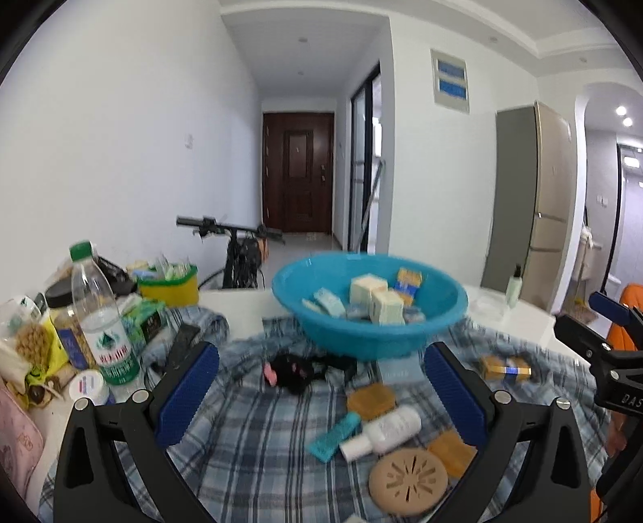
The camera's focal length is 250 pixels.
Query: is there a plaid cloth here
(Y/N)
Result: Y
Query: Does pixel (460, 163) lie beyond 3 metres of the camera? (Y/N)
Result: N
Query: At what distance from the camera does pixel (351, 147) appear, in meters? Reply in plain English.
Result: Around 3.0 metres.
